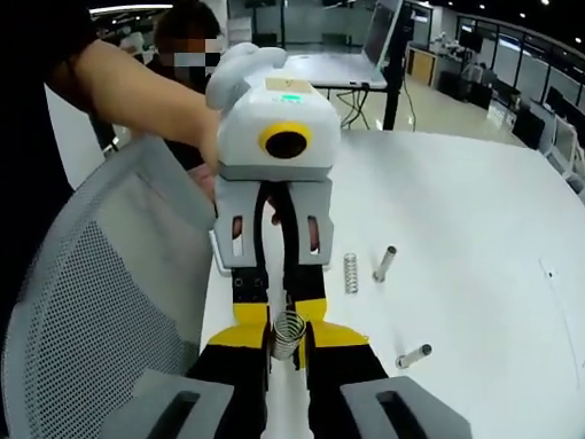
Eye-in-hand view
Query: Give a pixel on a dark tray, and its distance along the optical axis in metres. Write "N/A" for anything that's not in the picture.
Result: N/A
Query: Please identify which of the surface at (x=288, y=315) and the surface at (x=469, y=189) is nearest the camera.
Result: The surface at (x=288, y=315)
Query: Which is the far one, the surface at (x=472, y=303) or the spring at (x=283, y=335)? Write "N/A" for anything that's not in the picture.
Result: The surface at (x=472, y=303)
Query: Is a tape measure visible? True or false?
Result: False
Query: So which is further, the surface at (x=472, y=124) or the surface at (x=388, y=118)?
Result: The surface at (x=472, y=124)
